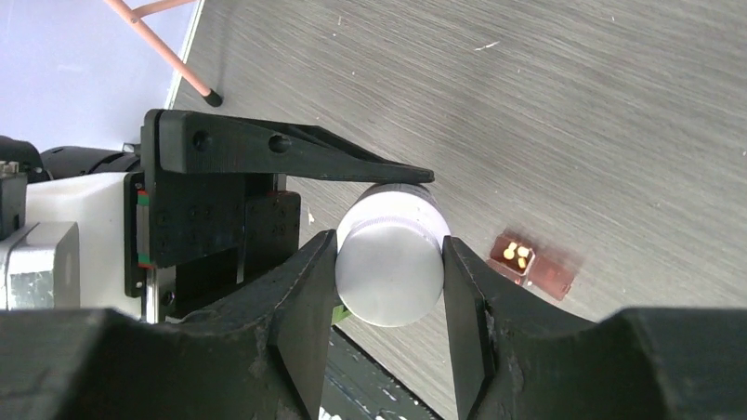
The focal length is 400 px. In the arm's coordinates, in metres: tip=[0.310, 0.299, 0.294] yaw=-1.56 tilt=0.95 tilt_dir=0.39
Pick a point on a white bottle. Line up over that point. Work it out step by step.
White bottle: pixel (392, 229)
Spot straight below the gripper: (388, 243)
Offset right in the picture ≈ 0.007 m
Offset up in the picture ≈ 0.006 m
Picture right, in the arm's axes = (cos(yaw), sin(yaw)) = (cos(-1.56), sin(-1.56)) = (0.011, -1.000)
Picture up, in the arm's axes = (-sin(yaw), cos(yaw)) = (1.000, 0.011)
Move = offset right × picture right + offset up × picture up = 0.007 × (0.011, -1.000) + 0.006 × (1.000, 0.011) = (0.006, -0.007) m
Target = tip + move = (0.310, 0.299) + (0.006, -0.007) = (0.316, 0.292) m
Distance to move = √(0.006² + (-0.007)²) = 0.009 m
Already lined up (within 0.02 m)? 0.009 < 0.02, so yes
